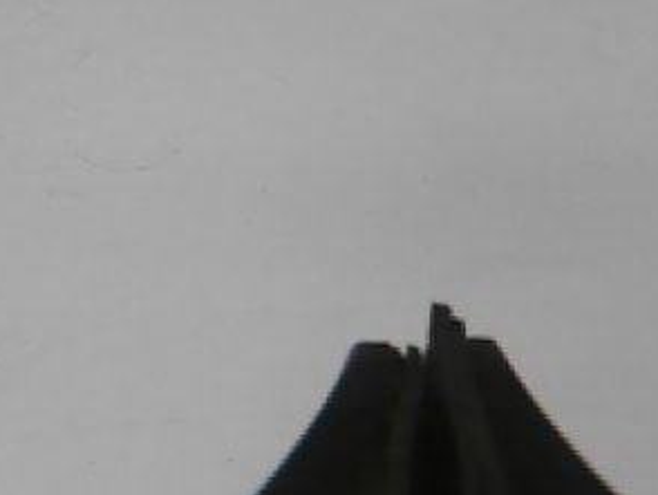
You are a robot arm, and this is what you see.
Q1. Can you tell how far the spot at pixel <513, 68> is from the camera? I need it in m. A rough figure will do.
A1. 0.42 m

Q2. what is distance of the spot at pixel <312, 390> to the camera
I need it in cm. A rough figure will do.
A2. 35 cm

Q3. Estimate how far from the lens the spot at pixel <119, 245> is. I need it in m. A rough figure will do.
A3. 0.37 m

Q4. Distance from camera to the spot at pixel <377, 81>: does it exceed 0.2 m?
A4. yep

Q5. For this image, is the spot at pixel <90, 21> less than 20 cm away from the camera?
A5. nope

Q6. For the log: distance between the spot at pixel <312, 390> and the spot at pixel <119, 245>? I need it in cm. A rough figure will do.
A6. 8 cm

